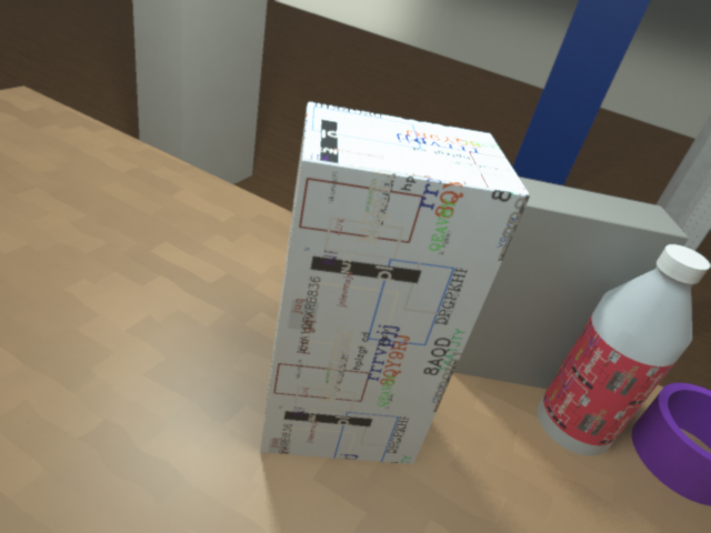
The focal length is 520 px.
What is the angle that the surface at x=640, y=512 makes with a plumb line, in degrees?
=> 90
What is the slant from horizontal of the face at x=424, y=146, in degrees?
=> 0
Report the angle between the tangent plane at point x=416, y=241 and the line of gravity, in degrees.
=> 0
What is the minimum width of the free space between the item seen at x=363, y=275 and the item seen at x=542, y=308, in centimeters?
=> 5.6
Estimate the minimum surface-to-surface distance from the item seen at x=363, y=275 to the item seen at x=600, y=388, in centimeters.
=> 12.6
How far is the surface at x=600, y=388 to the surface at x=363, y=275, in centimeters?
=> 23.9
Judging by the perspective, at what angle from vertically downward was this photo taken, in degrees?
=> 55
